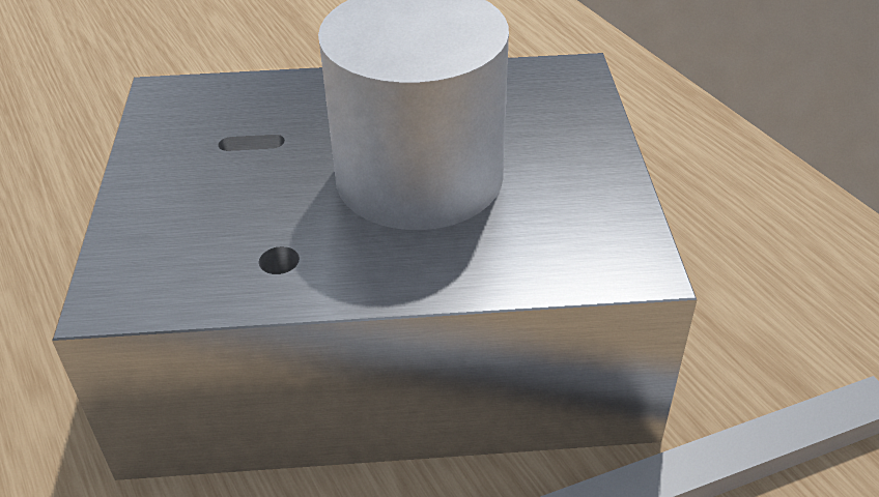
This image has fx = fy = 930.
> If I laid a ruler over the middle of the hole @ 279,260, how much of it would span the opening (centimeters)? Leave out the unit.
1.2
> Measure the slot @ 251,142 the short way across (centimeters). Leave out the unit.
0.8
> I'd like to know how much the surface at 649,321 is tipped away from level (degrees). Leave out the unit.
90
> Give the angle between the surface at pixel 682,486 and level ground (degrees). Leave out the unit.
1
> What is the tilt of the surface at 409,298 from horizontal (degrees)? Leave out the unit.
0
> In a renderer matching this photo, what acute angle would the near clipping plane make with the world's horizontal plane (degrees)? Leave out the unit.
47
